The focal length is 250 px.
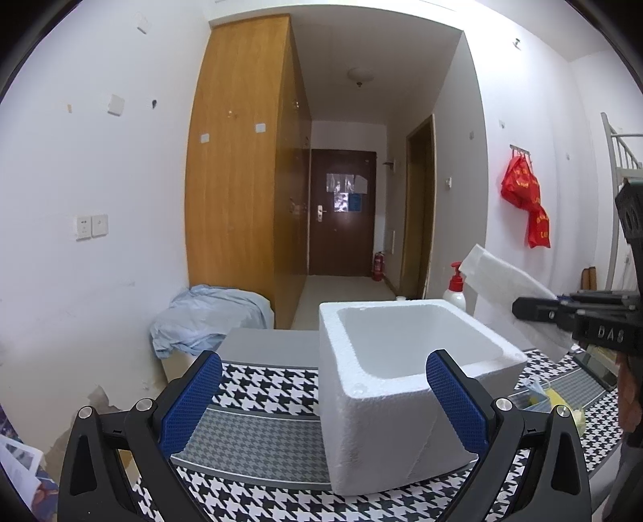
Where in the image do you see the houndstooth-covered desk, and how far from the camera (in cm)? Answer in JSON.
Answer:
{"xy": [256, 422], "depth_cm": 29.5}

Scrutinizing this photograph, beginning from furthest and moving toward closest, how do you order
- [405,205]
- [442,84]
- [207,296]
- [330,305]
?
[405,205] > [442,84] > [207,296] > [330,305]

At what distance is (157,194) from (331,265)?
10.295 feet

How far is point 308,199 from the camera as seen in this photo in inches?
146.90

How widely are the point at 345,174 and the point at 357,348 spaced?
3.75 meters

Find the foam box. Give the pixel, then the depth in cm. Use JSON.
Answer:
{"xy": [402, 386], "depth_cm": 15.0}

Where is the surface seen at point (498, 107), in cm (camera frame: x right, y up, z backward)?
(114.1, 112.4, -101.3)

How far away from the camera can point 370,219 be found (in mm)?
3805

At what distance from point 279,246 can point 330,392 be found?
1.42 meters

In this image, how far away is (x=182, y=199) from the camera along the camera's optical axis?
50.71 inches

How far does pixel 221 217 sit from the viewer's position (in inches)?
53.26

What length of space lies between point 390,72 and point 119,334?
2984 millimetres

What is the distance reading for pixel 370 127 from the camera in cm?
341.8

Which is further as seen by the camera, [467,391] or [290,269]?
[290,269]

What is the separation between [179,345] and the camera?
3.224 feet

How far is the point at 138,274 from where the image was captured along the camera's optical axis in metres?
0.94

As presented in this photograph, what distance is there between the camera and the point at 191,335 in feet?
3.30

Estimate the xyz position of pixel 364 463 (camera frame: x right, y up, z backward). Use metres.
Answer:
(0.034, -0.153, -0.161)

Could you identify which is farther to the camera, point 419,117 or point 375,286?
point 375,286
